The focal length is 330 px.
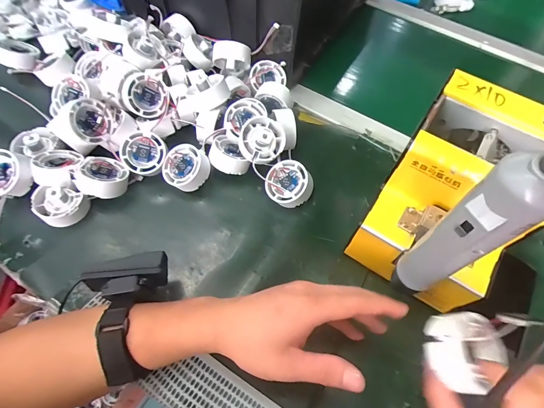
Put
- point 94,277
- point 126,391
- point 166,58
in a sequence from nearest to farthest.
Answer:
point 94,277 → point 166,58 → point 126,391

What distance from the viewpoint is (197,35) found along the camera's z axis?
1.662ft

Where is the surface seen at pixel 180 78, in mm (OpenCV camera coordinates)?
(-131, -180, 468)

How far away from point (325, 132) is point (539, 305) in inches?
12.92

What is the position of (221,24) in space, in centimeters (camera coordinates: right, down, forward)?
(-7.6, -26.8, 48.6)

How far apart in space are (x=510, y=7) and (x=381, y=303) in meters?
0.922

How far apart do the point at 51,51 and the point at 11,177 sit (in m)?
0.225

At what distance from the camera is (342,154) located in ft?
1.477

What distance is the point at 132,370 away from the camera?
27.2 cm

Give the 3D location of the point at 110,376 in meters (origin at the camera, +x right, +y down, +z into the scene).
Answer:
(-0.132, 0.141, 0.266)

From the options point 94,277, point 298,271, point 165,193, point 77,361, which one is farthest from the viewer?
point 165,193

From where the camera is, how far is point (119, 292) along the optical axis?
0.937ft

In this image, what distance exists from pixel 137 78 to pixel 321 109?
26.9 centimetres

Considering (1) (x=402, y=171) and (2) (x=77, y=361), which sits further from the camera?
(1) (x=402, y=171)

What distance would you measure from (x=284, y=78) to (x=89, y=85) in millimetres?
266

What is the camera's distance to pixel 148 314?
0.922 ft

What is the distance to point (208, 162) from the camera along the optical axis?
40.5 centimetres

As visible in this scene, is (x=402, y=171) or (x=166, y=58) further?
(x=166, y=58)

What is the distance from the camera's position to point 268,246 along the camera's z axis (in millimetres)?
381

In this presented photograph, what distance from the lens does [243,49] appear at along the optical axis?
1.518 ft

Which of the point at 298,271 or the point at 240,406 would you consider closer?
the point at 240,406

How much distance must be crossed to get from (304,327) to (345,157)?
264 mm

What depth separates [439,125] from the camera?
1.127ft
